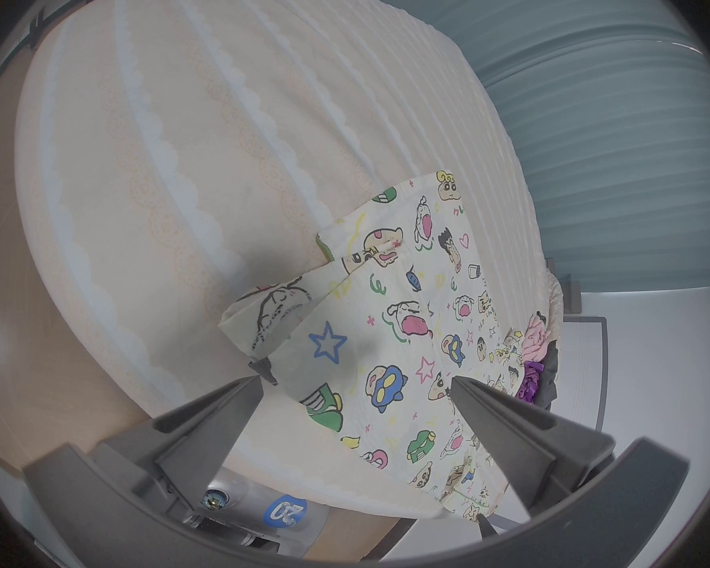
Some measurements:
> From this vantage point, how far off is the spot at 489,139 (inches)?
19.3
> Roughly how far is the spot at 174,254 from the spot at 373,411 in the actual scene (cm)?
18.2
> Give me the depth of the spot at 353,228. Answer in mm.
166
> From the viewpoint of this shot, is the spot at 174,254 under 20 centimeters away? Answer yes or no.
Yes.
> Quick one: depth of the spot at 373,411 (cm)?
15.8
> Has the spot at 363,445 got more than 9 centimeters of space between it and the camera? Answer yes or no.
Yes.
